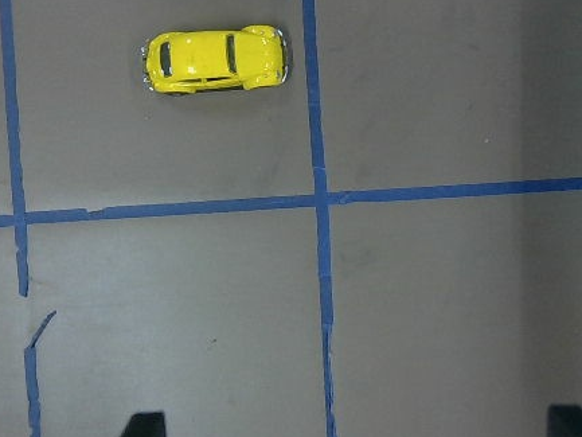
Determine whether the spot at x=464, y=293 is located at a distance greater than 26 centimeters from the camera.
yes
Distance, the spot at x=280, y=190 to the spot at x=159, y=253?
11.2 centimeters
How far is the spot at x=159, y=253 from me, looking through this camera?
51.7 centimeters
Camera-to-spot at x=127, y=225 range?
51.6 centimeters
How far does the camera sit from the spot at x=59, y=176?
51.5 centimeters
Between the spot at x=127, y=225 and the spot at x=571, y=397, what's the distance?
39.2 centimeters
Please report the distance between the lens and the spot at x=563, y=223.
50.4 centimeters
